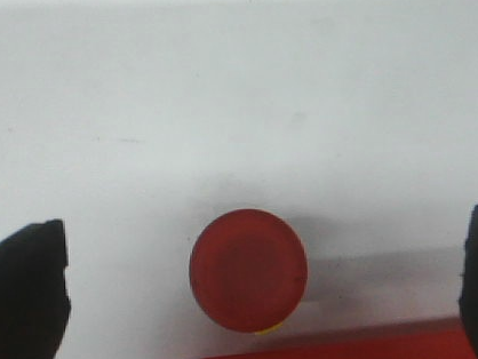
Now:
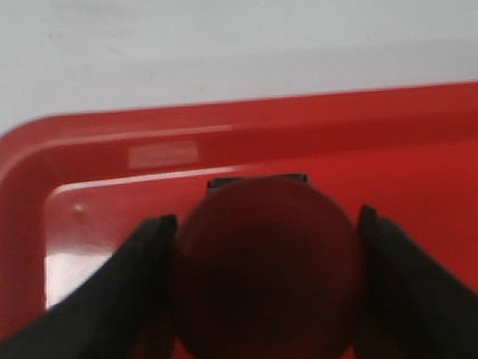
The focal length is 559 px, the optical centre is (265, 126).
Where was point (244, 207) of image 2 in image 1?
moved
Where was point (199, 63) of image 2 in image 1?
[344, 265]
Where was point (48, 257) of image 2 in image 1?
out of view
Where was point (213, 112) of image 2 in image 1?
[372, 350]
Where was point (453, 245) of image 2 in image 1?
out of view
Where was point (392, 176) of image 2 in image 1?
out of view
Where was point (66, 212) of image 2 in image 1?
out of view
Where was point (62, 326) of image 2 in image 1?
on the gripper
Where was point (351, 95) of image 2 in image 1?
out of view
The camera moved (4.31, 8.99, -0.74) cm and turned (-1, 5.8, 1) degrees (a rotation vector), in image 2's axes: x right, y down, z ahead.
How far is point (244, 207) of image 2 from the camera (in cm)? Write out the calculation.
Same point in image 1: it moved, so can't triangulate
Depth by eye ≈ 10.4 cm
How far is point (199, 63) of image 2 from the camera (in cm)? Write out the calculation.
Same point in image 1: (344, 265)
Lens distortion: small
Corrected for the turn = (344, 265) rotated by (1, -5.8, -1) degrees = (289, 253)
Parallax in y = 253 - 63 = 190 px
Pixels from centre = 253 - 126 = 127 px
Depth = (focal length · move down - pixels from centre · move ahead) / parallax = (559 · 8.99 - 127 · (-0.74)) / 190 = (5025.41 - (-93.98)) / 190 = 5119.39 / 190 = 26.9 cm
